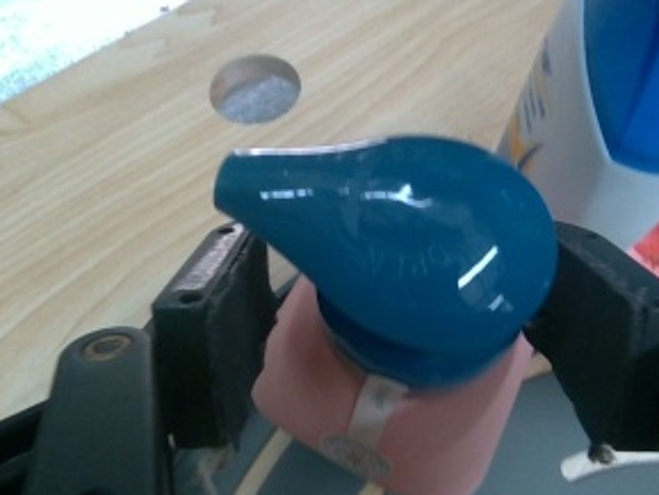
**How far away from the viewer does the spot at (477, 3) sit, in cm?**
29.4cm.

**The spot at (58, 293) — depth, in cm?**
22.9cm.

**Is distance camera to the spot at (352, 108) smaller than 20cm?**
Nope.

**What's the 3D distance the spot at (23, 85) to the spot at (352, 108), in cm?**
111.2cm.

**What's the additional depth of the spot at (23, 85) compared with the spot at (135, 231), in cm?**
86.2cm.

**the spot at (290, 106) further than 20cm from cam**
Yep.

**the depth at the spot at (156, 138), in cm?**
26.4cm.

